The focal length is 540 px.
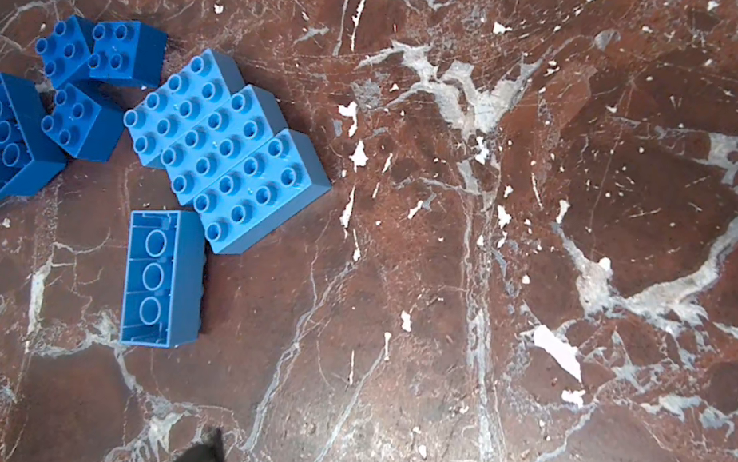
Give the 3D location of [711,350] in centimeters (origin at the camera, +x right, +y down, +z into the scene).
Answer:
(14.2, 4.8, 20.8)

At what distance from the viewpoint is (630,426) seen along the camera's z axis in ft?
0.732

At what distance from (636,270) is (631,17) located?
109mm

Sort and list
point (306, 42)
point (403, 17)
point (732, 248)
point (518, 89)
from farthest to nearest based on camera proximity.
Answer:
point (306, 42) → point (403, 17) → point (518, 89) → point (732, 248)

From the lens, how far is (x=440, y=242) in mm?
265

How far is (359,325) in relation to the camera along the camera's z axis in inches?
11.19

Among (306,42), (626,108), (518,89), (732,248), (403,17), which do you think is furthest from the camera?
(306,42)

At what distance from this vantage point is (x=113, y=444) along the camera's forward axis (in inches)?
13.88

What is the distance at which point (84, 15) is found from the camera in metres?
0.380

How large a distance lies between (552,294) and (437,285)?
56mm

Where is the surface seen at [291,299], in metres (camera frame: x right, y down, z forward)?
(-0.037, 0.032, 0.303)

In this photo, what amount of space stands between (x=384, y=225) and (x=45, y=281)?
0.740 feet

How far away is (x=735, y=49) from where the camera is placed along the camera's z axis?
0.202m

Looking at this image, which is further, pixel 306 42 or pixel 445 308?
pixel 306 42

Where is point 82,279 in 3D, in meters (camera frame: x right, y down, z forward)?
(-0.163, 0.023, 0.370)

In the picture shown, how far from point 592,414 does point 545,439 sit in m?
0.024

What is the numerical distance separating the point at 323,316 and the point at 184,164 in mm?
107

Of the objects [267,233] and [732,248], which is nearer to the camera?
[732,248]

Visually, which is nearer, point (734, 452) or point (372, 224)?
point (734, 452)

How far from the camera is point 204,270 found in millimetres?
330

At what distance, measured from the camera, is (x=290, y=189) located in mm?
283

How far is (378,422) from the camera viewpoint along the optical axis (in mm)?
278

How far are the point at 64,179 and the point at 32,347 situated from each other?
0.312ft
